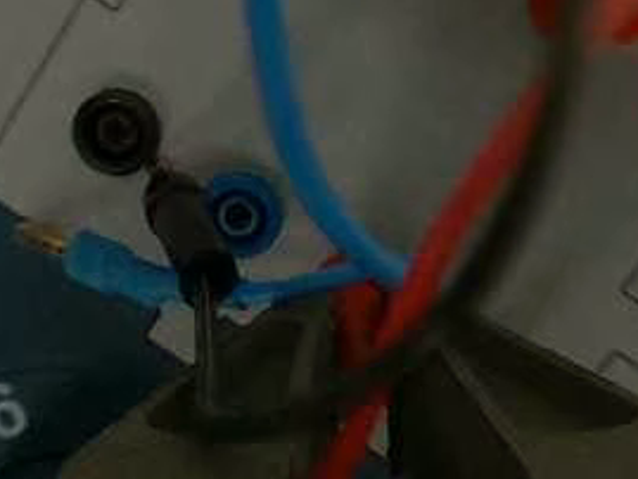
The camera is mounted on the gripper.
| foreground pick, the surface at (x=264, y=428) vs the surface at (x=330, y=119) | the surface at (x=264, y=428) |
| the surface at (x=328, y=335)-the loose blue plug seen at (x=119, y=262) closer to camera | the surface at (x=328, y=335) |
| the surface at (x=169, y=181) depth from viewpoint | 15.4 cm |
